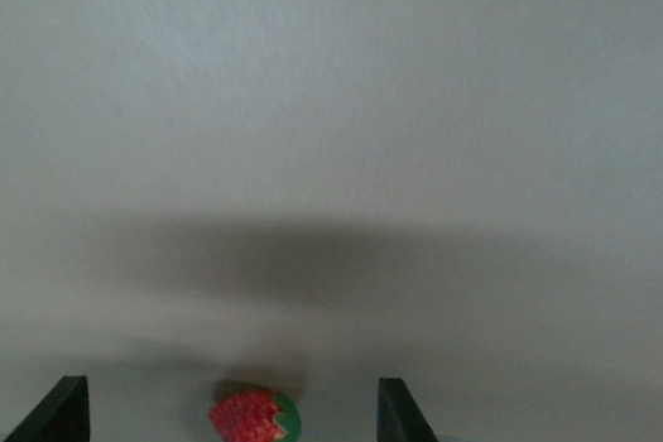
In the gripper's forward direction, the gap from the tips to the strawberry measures 1.2 inches.
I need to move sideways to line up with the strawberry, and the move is 0.3 inches right.
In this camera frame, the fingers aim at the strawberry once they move down.
